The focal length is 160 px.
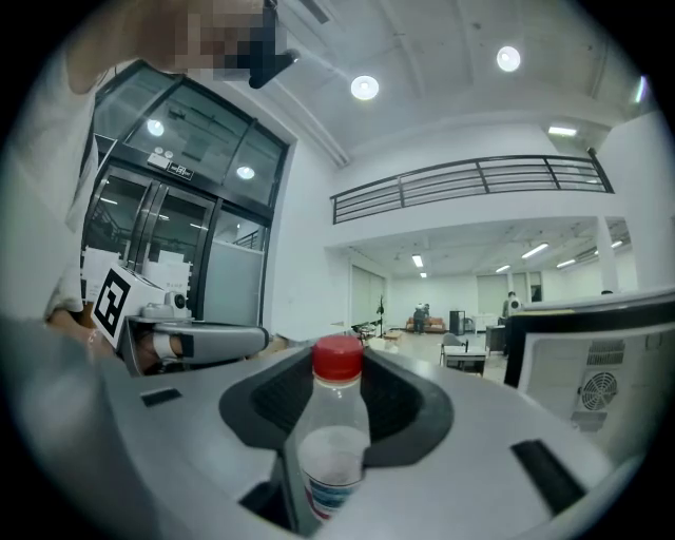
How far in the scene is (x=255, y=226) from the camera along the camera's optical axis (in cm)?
247.1

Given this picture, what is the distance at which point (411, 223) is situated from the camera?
2.452 metres

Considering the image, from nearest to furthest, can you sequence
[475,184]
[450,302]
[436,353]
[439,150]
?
[475,184] < [439,150] < [436,353] < [450,302]

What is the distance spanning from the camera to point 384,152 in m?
3.219

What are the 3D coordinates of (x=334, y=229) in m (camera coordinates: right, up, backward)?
(-0.129, 0.880, -3.300)

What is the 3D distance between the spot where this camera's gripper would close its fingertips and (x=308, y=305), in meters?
2.921

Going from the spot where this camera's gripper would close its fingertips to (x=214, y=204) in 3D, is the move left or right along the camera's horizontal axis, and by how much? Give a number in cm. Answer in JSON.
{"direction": "left", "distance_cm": 175.6}

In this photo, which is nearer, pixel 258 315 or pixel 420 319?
pixel 258 315

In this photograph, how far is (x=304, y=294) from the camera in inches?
111.45

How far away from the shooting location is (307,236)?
2.984 metres

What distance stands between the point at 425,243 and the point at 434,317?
465.8 centimetres

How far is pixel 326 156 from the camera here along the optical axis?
3605 millimetres

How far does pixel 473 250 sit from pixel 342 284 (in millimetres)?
3582

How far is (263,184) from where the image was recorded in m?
2.525

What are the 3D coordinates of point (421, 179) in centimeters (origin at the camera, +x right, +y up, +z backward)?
(154.3, 174.7, -260.4)

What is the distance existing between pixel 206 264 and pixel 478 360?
390.3 cm

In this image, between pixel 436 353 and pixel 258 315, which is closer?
pixel 258 315

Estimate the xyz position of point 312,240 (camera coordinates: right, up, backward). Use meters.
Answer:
(-0.565, 0.595, -3.105)

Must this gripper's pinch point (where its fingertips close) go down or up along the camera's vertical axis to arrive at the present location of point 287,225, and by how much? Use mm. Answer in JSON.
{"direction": "up", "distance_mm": 832}

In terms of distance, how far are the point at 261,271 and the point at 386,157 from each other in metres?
3.637

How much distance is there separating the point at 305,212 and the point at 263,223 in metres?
0.837

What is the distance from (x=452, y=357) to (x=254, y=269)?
3.306 meters

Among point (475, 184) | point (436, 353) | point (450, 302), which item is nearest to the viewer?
point (475, 184)

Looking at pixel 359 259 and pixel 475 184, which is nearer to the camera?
pixel 475 184

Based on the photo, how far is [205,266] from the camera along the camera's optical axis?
5.405 ft

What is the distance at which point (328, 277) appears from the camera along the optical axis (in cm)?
349.4

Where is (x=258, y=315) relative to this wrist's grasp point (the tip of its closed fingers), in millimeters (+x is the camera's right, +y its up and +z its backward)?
(-1304, -671, -2209)
